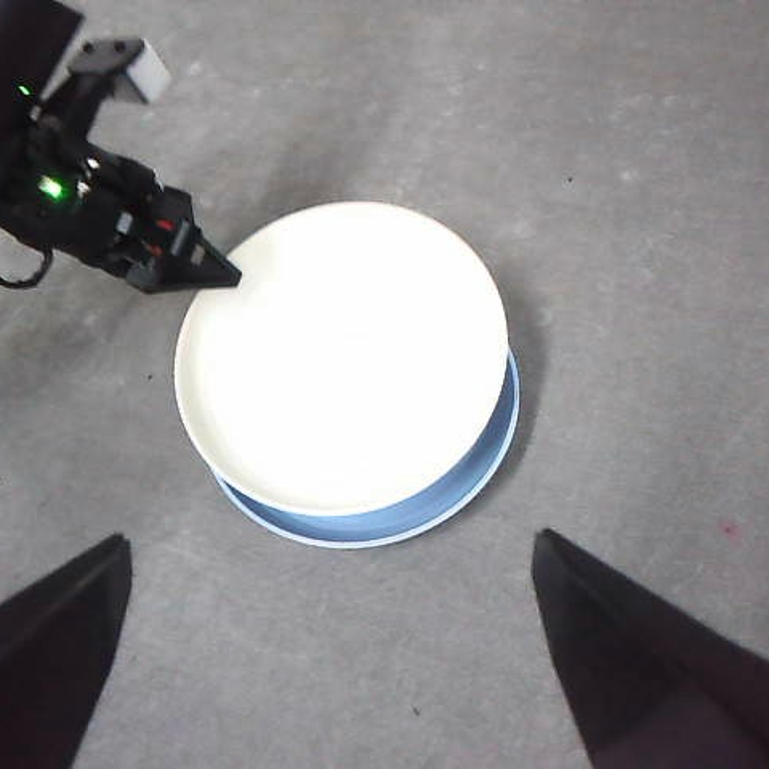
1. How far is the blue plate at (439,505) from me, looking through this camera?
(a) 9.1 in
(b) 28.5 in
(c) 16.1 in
c
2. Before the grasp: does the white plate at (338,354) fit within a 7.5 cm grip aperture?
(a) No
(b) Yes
a
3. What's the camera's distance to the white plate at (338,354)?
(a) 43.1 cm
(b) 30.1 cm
a
